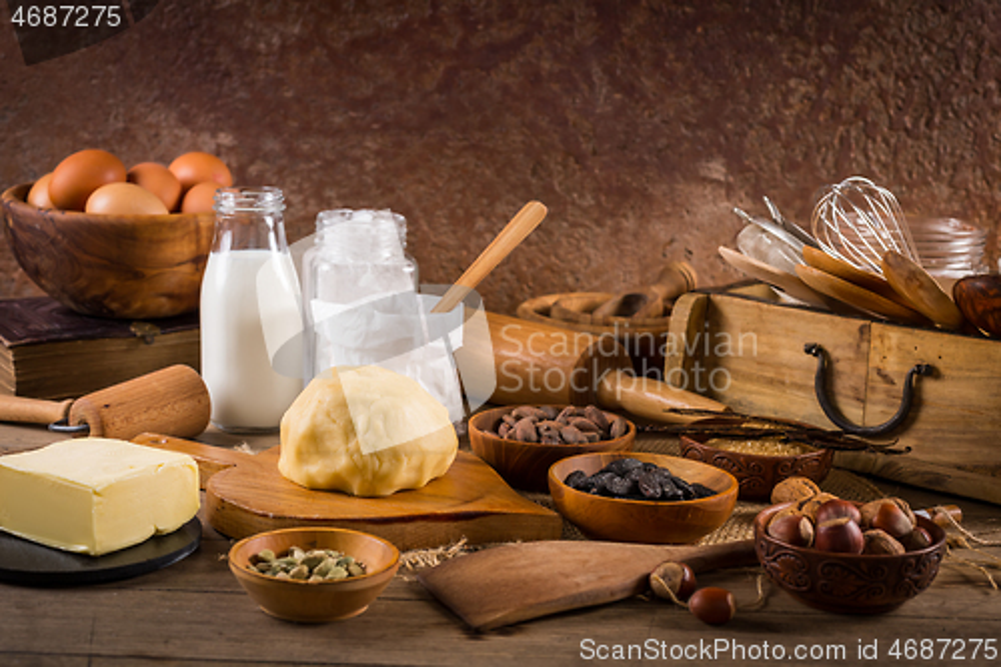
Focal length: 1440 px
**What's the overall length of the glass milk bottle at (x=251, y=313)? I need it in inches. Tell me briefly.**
Probably 7.1 inches.

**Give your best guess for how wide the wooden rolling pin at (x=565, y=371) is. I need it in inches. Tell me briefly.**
Roughly 2.3 inches.

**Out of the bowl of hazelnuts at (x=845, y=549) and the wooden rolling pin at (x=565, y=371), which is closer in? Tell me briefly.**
Should be the bowl of hazelnuts.

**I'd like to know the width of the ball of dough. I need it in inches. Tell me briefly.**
Around 4.1 inches, I'd say.

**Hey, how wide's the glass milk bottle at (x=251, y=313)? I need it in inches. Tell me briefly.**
Something like 3.0 inches.

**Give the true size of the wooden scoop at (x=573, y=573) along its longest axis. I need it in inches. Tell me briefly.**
That's around 11.4 inches.

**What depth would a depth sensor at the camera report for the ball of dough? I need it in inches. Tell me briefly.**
Roughly 33.8 inches from the viewpoint.

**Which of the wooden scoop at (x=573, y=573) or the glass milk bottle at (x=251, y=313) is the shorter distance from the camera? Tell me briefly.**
That's the wooden scoop.

